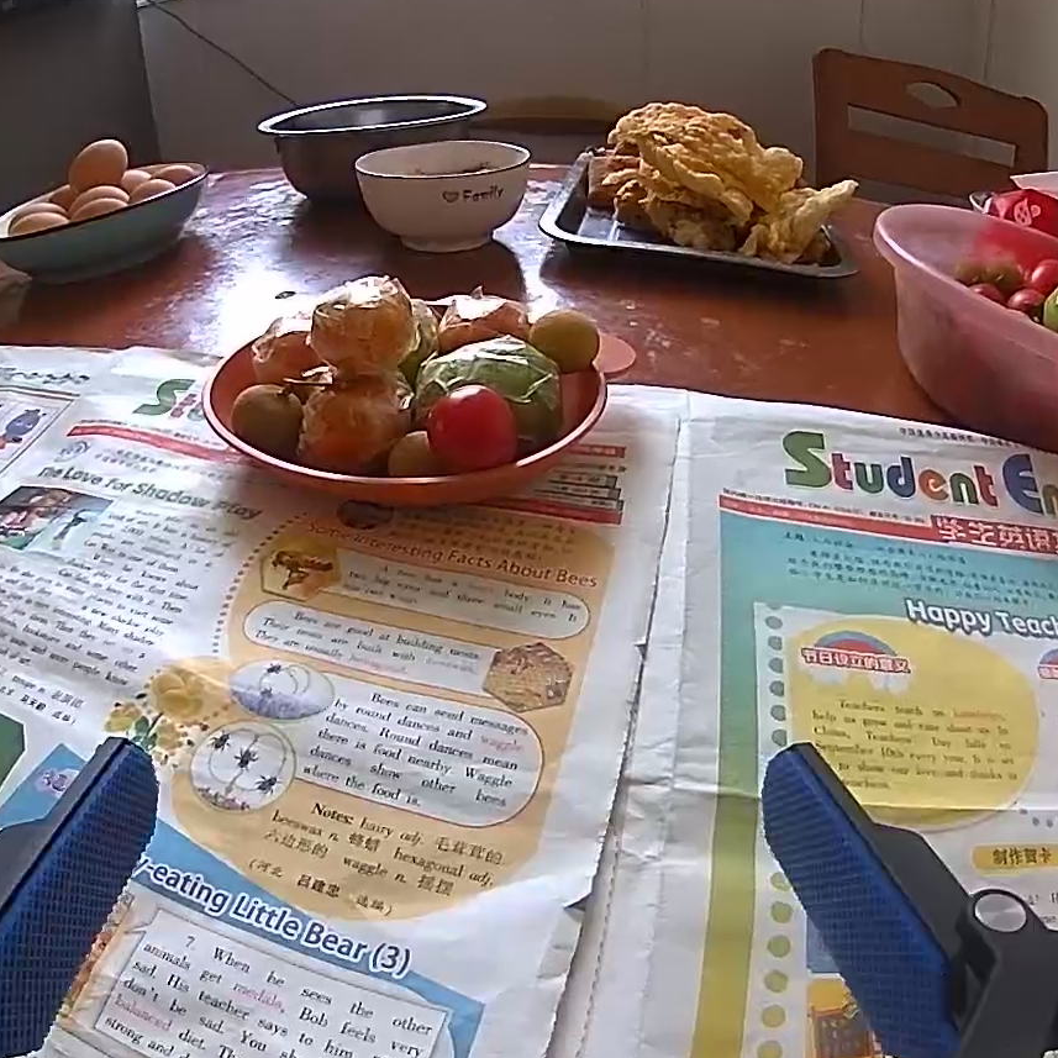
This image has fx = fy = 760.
### Work out which of the red tomato located at x=469, y=426 and the orange plate located at x=587, y=387 is closer to the camera.
the red tomato

### distance from camera to the bowl located at x=319, y=142?
502 millimetres

### Hey, how wide's the red tomato located at x=469, y=426?
27 millimetres

